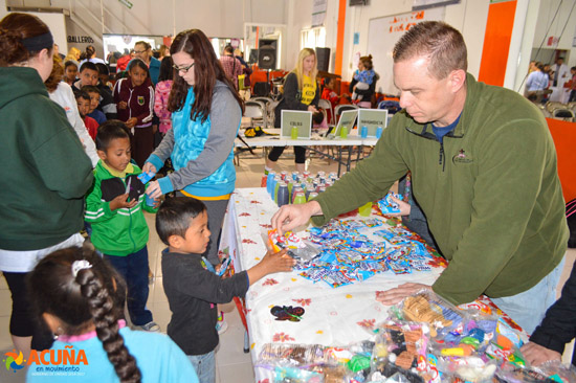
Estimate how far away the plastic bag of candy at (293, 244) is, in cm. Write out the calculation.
Edge pixels: (267, 232), (319, 254)
True size ≈ 26.8 cm
Apparent size = √((319 − 267)² + (254 − 232)²) = 56 px
Focal length ≈ 390 px
Depth = focal length × true size / apparent size = 390 × 26.8 / 56 = 186.6 cm
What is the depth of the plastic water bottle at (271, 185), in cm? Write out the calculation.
Edge pixels: (274, 172), (271, 197)
True size ≈ 17.5 cm
Apparent size = √((274 − 271)² + (197 − 172)²) = 25 px
Depth = focal length × true size / apparent size = 390 × 17.5 / 25 = 273.0 cm
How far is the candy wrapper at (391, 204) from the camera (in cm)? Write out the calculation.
Edge pixels: (377, 204), (399, 204)
True size ≈ 12.3 cm
Apparent size = 399 − 377 = 22 px
Depth = focal length × true size / apparent size = 390 × 12.3 / 22 = 218.0 cm
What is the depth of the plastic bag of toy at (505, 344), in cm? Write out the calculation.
Edge pixels: (501, 318), (501, 361)
True size ≈ 13.2 cm
Apparent size = 361 − 318 = 43 px
Depth = focal length × true size / apparent size = 390 × 13.2 / 43 = 119.7 cm
